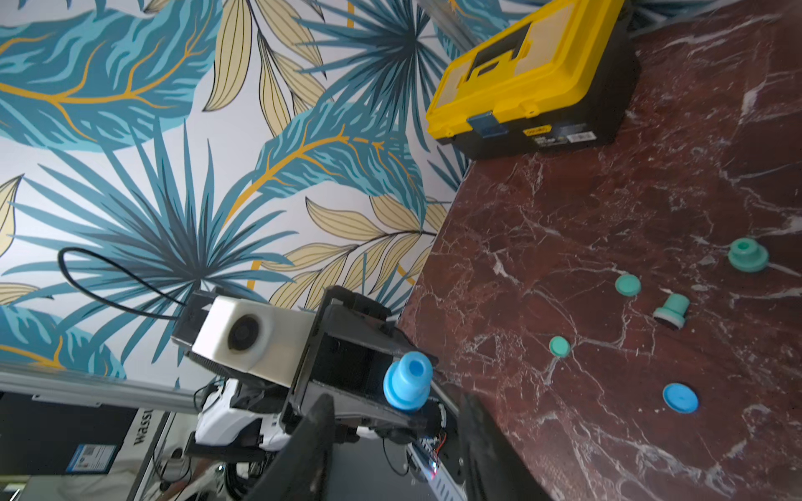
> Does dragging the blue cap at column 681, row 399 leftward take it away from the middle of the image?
No
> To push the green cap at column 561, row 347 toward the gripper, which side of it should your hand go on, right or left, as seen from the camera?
Right
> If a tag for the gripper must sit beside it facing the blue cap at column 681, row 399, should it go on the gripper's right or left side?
Right
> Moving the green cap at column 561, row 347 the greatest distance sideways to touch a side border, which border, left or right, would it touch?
Left
